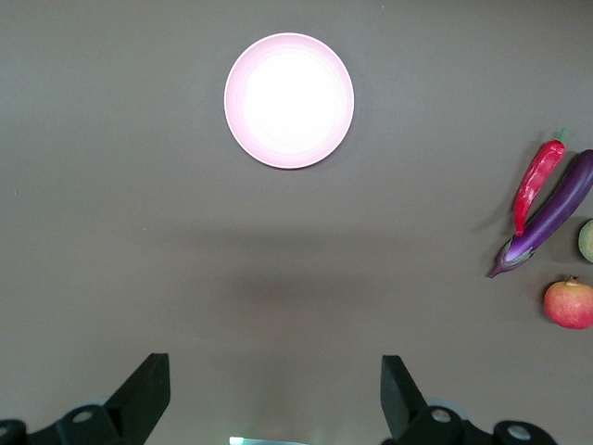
**Question:** Which of these two is further from the camera: the spot at column 160, row 410, the spot at column 567, row 97?
**Answer:** the spot at column 567, row 97

**Question:** Tell me how far into the scene the spot at column 291, row 259 sits, measured from the camera. I need it in metres.
**Answer:** 0.616 m

**Question:** Depth of the spot at column 287, row 243 from the viewer (metres)?
**Answer:** 0.611 m

**Question:** I'd like the distance from the camera to the spot at column 240, row 40. I need it in metres.
**Answer:** 0.548 m

**Question:** Find the distance between the spot at column 24, row 395 and the camera. I need it in metres.
**Answer:** 0.679 m

**Question:** What's the distance from my viewpoint to the spot at column 4, row 228 (metres)?
**Answer:** 0.614 m

**Question:** Distance of the spot at column 567, row 97 relative to the spot at column 240, row 40 (metres)?
**Answer:** 0.517 m

